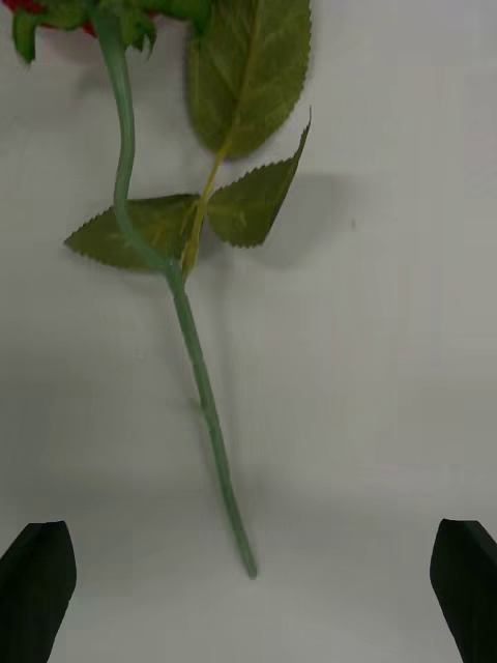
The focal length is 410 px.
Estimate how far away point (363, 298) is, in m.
0.166
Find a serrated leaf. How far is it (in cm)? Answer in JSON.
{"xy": [249, 210], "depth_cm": 14.6}
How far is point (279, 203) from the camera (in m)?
0.141
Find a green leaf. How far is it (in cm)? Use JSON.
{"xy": [247, 73], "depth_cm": 14.6}
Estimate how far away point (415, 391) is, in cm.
17.4
